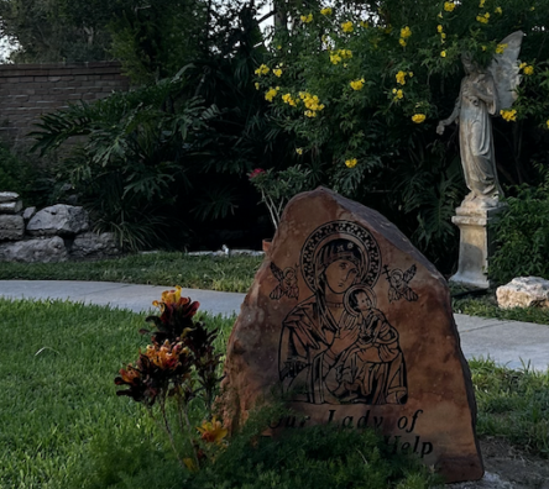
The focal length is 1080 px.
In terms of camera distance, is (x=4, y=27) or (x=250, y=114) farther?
(x=4, y=27)

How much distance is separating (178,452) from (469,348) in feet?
9.97

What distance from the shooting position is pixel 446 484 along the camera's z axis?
13.9ft

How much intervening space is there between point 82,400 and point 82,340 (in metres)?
1.51

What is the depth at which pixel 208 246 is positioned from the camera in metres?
13.1

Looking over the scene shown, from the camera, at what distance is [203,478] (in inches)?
153

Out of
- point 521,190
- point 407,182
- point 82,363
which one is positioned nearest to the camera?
point 82,363

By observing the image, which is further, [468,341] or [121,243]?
[121,243]

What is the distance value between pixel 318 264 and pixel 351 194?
22.9 ft

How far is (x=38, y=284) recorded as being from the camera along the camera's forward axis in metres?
10.1

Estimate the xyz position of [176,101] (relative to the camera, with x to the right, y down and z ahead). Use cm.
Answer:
(-120, -176, 1339)

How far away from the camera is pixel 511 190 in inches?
389

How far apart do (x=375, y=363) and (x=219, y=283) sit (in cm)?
523

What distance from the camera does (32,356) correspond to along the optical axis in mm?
6934

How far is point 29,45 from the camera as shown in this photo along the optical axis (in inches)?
1028

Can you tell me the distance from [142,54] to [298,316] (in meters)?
10.9

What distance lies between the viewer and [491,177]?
931 centimetres

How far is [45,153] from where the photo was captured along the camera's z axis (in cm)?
1357

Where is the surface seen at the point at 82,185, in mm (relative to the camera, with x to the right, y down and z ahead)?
(-2176, -687, 12672)

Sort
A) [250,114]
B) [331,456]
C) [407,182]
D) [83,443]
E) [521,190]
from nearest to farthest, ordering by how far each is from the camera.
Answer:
1. [331,456]
2. [83,443]
3. [521,190]
4. [407,182]
5. [250,114]

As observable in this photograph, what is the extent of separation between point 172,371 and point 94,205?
905 cm

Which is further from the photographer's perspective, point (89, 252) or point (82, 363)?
point (89, 252)

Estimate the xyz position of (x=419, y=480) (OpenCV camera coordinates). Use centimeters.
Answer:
(51, 82, 378)
